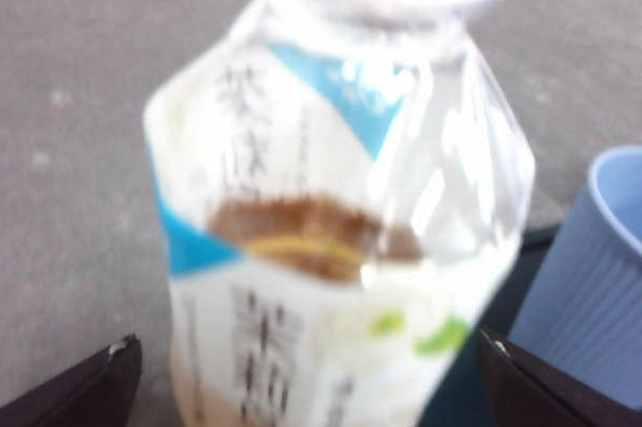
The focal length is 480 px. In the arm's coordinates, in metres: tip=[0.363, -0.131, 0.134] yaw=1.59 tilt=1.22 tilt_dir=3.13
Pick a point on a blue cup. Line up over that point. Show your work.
Blue cup: at (579, 320)
Where the gripper would land: (313, 346)
Offset right in the picture ≈ 0.111 m
Offset up in the picture ≈ 0.049 m
Picture right, in the arm's axes = (cos(yaw), sin(yaw)) = (cos(1.59), sin(1.59)) = (-0.019, 1.000)
Picture up, in the arm's axes = (-sin(yaw), cos(yaw)) = (-1.000, -0.019)
Move = offset right × picture right + offset up × picture up = 0.111 × (-0.019, 1.000) + 0.049 × (-1.000, -0.019) = (-0.051, 0.110) m
Goal = tip + move = (0.363, -0.131) + (-0.051, 0.110) = (0.312, -0.021) m
Length of the move = √((-0.051)² + 0.110²) = 0.121 m
Already lined up (within 0.02 m)? 0.121 ≥ 0.02, so no
